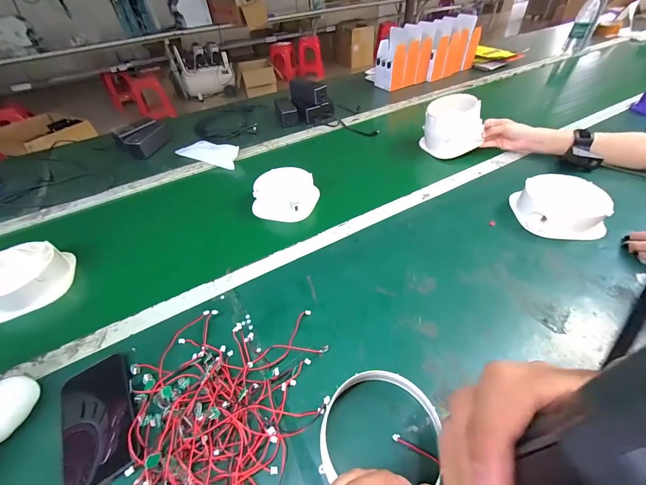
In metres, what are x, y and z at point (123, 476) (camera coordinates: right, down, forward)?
(-0.204, 0.240, 0.283)

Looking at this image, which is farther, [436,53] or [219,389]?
[436,53]

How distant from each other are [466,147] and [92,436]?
922 mm

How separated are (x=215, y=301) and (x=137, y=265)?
395mm

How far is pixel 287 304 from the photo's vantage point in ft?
1.408

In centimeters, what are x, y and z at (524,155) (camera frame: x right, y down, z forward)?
(49.2, -21.1, 67.5)

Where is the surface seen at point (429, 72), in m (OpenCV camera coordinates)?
(0.410, -0.653, 1.063)

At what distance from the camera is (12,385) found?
1.047 feet

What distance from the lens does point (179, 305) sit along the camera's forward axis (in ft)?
1.418

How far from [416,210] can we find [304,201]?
231mm

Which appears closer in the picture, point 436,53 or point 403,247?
point 403,247

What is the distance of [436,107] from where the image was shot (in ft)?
2.167

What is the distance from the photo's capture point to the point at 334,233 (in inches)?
20.88

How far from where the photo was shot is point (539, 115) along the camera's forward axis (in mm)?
1430

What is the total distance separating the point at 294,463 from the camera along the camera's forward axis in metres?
0.289

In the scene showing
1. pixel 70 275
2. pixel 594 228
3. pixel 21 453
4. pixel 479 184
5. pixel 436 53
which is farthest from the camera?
pixel 436 53

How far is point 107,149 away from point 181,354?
70.4 centimetres

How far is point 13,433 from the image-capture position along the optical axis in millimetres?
312

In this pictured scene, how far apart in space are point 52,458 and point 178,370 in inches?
5.47

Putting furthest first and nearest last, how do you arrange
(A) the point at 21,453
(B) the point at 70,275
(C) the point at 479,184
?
(C) the point at 479,184 > (B) the point at 70,275 > (A) the point at 21,453

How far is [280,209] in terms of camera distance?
1.883ft

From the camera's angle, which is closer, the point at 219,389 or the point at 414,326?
the point at 219,389

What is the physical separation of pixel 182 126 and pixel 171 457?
84.2 cm
